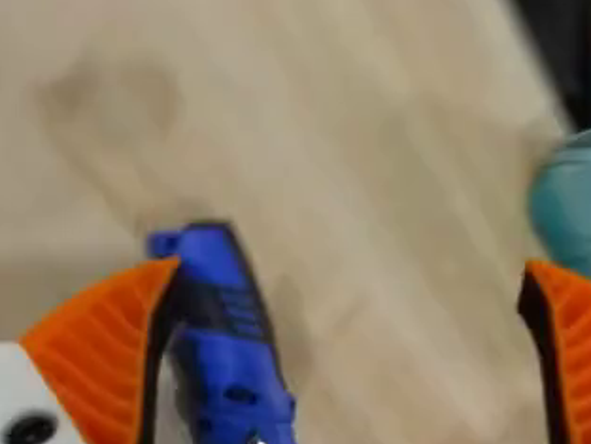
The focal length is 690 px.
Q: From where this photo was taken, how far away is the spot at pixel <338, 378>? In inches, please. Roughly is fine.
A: 17 inches.
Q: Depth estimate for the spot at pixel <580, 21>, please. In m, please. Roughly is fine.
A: 2.07 meters.
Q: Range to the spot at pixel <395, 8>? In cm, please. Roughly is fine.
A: 44 centimeters.
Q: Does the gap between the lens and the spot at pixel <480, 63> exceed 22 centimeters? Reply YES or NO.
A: YES.
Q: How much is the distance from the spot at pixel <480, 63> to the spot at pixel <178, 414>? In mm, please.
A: 312 millimeters.
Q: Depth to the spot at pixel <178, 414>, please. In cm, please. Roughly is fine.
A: 37 centimeters.
